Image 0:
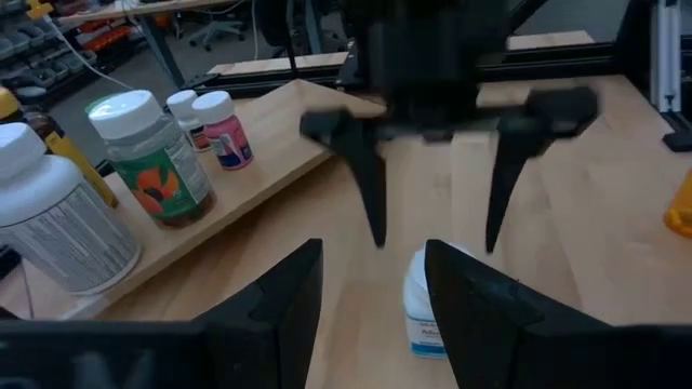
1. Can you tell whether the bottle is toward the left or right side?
left
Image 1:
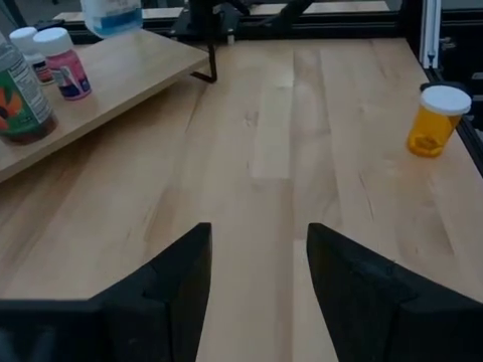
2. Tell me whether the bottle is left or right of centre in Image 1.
left
